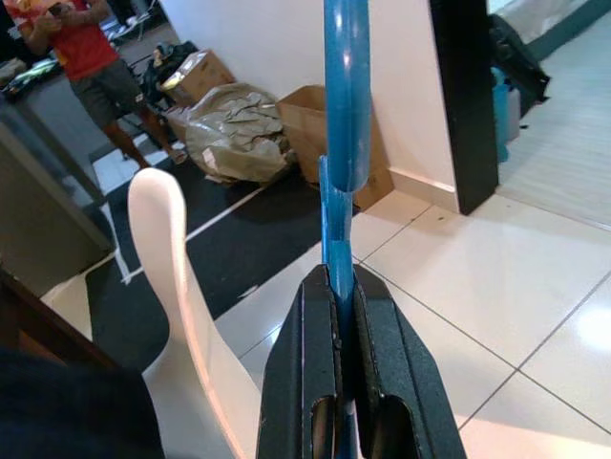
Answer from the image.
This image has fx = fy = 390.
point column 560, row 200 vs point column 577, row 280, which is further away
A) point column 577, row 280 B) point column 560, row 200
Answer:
B
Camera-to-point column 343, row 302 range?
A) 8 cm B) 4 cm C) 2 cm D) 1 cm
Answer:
A
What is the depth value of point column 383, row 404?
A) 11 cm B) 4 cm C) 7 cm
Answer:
C
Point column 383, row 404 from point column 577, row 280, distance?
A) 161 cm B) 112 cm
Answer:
B
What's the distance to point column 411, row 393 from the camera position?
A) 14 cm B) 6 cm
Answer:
B
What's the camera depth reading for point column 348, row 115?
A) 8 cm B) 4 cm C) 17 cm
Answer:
A
